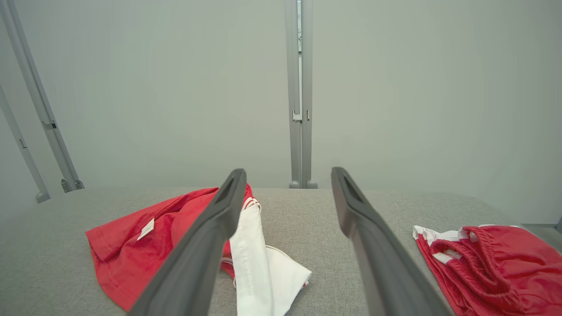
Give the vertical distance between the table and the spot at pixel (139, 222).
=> 4.4 cm
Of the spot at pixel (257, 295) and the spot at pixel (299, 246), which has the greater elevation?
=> The spot at pixel (257, 295)
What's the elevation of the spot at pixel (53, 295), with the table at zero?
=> 0.0 cm
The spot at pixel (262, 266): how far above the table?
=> 4.6 cm
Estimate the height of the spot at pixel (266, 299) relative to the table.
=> 2.8 cm
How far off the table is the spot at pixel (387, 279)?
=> 18.4 cm
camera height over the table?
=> 23.7 cm
